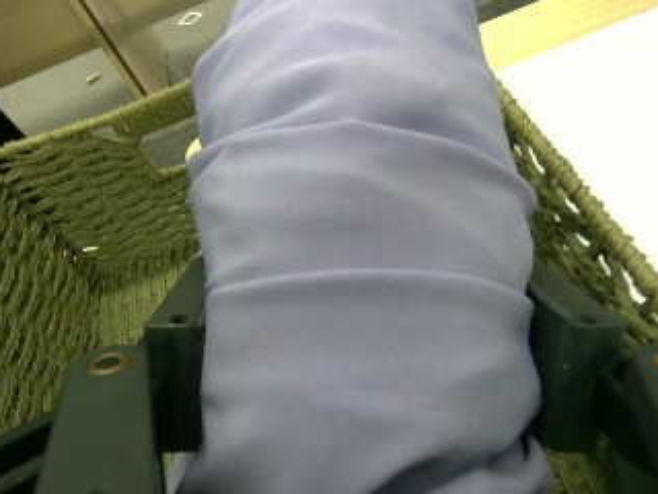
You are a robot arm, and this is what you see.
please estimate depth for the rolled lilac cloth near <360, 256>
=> Estimated at 67 mm.
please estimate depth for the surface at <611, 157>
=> Estimated at 284 mm.
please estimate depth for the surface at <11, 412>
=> Estimated at 214 mm.
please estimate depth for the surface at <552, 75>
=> Estimated at 340 mm.
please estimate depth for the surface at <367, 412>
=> Estimated at 61 mm.
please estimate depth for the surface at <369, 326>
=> Estimated at 64 mm.
